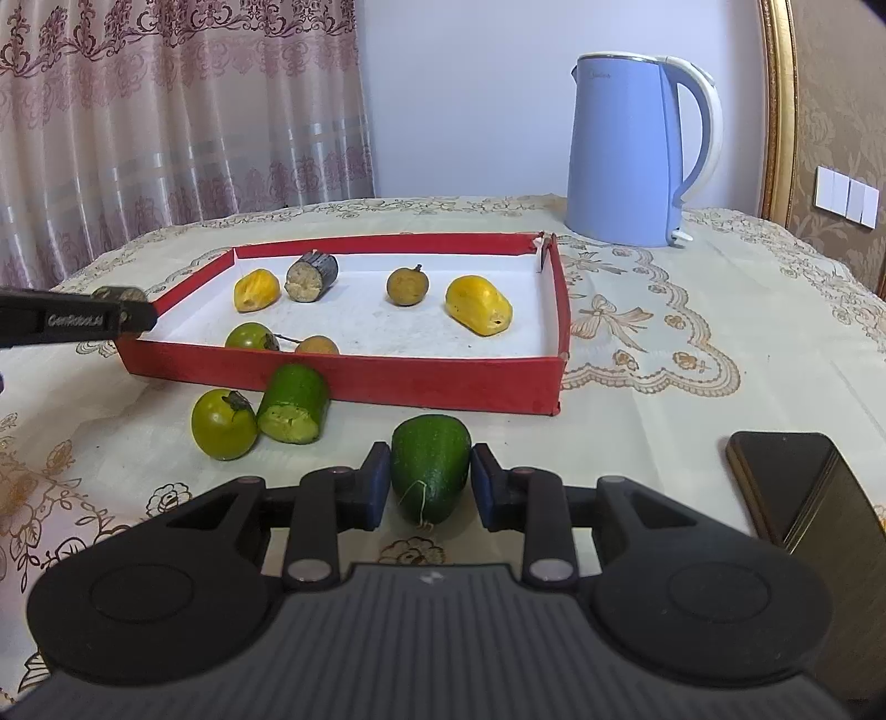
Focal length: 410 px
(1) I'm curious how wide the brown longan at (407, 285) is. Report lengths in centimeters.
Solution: 3.3 centimeters.
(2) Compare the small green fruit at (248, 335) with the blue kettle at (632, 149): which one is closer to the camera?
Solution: The small green fruit.
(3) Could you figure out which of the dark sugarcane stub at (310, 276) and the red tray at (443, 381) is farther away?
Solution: The dark sugarcane stub.
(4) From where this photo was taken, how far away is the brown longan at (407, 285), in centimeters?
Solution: 30.3 centimeters.
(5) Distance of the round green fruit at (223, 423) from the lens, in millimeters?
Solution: 175 millimeters.
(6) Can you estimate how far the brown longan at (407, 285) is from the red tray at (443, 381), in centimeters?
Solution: 12.3 centimeters.
